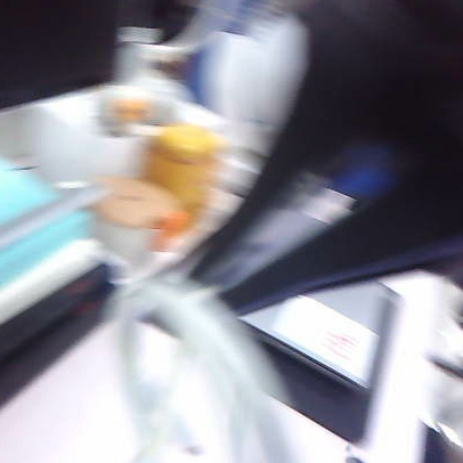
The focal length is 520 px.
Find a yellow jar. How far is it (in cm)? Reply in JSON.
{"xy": [183, 152], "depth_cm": 59.5}
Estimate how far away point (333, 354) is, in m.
0.54
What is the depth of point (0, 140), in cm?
67.0
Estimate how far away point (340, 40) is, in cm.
11.6
